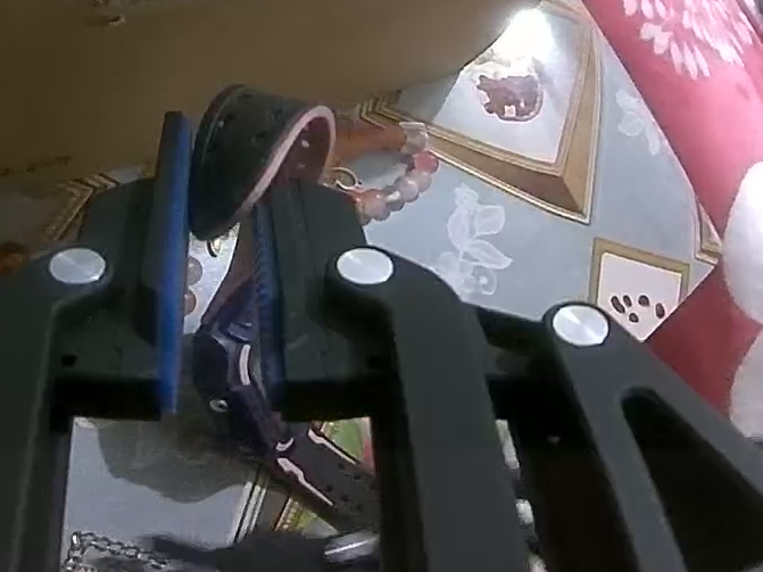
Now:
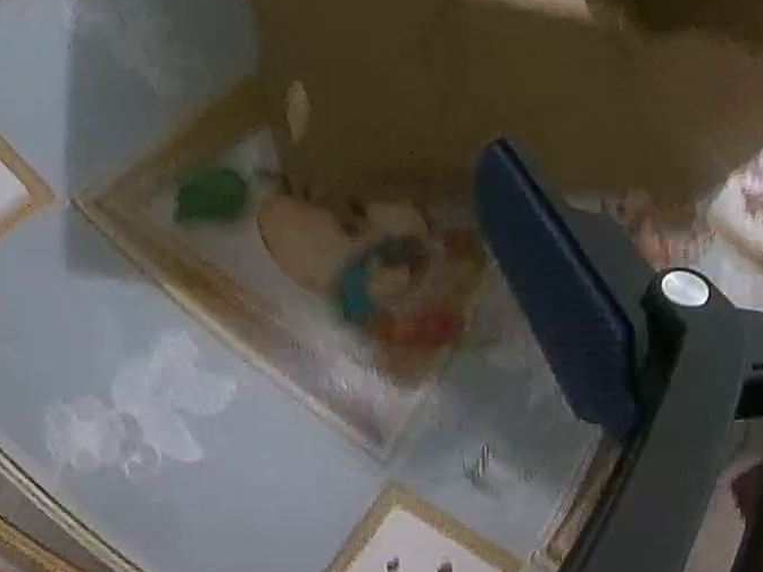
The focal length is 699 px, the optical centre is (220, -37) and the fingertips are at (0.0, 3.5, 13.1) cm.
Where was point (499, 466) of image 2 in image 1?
[102, 553]
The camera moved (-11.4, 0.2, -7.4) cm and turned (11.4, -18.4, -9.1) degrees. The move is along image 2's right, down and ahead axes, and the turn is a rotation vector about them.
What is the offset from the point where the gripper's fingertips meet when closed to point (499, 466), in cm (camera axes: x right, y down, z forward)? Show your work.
In image 1: (102, 553)
Lens distortion: significant, but it mostly cancels in the depth
Without the rotation = (102, 553) rotated by (-11.4, 18.4, 9.1) degrees = (205, 805)
Disparity in y = 805 - 466 = 339 px
Pixels from centre = 805 - (-37) = 842 px
Depth = (focal length * move down - pixels from centre * move ahead) / disparity = (699 * 0.2 - 842 * (-7.4)) / 339 = (139.8 - (-6230.8)) / 339 = 6370.6 / 339 = 18.8 cm
Right of the camera ~ 10.0 cm
Down from the camera ~ 18.1 cm
From the fingertips = (right, down, depth) - fingertips = (10.0, 18.1, 18.8) - (0.0, 3.5, 13.1) = (10.0, 14.6, 5.7) cm
Would the fingertips close on that exact spot? no
